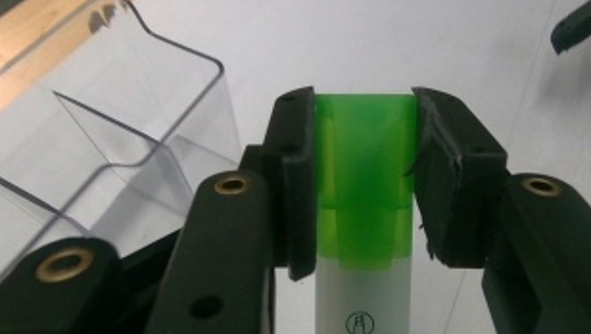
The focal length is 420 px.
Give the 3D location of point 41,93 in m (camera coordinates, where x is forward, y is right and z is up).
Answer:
(0.185, -0.107, 0.031)

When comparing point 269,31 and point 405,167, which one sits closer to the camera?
point 405,167

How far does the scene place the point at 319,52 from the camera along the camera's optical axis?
30.1 cm

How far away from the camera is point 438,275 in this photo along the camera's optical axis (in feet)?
0.69

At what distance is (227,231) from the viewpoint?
2.70 inches

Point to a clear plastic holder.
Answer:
[110,114]

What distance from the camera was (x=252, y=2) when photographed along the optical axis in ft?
1.10

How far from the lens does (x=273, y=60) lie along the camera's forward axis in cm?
29.8

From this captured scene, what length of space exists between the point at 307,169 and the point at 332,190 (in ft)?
0.08

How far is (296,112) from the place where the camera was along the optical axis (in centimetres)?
10.0

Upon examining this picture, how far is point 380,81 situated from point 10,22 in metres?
0.31

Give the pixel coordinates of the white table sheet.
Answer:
(390, 20)

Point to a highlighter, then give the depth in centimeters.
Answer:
(363, 221), 10.6 centimeters

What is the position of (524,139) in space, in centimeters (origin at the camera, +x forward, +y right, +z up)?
(25.4, 14.8, 1.8)

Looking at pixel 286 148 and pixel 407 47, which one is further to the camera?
pixel 407 47

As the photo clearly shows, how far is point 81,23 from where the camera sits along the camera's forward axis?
0.19 meters

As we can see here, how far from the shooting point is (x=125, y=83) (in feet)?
0.74

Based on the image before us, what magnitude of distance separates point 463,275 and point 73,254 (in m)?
0.19

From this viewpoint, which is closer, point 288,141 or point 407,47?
point 288,141

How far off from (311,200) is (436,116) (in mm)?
36
